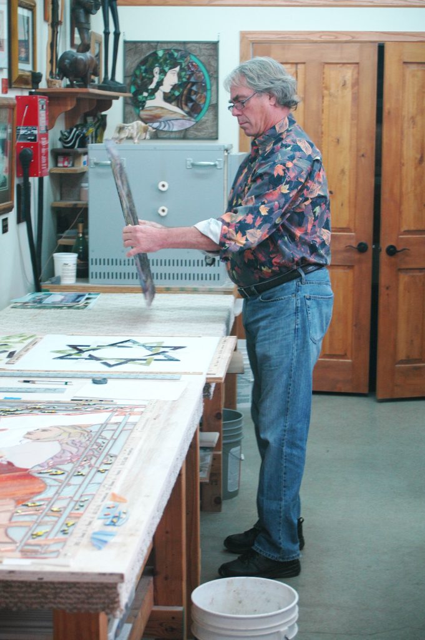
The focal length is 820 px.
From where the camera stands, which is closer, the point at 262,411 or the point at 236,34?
the point at 262,411

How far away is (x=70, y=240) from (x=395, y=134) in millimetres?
2201

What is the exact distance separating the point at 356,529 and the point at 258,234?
148 centimetres

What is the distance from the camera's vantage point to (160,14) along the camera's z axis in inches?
201

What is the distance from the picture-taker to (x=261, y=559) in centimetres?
294

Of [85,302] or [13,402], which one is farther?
[85,302]

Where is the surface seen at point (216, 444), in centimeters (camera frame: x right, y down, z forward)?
(2, 52, 347)

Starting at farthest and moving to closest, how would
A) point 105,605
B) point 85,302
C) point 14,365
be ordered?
point 85,302 → point 14,365 → point 105,605

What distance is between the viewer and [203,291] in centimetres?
367

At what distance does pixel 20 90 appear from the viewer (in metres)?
3.60

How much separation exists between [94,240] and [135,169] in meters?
0.37

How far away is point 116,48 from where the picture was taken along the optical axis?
4.54 meters

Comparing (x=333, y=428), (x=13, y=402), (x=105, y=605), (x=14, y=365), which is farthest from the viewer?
(x=333, y=428)

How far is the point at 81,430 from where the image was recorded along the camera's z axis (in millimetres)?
1804

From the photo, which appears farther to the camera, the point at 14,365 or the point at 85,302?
the point at 85,302

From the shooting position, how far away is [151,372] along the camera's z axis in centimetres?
238

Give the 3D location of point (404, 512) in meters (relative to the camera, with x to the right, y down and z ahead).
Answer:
(0.83, 0.83, 3.58)

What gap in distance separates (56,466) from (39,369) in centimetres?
87

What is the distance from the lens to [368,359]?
17.7 ft

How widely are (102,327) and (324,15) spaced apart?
304cm

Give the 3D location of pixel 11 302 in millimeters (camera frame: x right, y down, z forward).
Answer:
(-842, -75, 3451)

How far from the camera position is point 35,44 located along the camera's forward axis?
375cm

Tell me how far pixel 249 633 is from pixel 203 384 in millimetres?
654
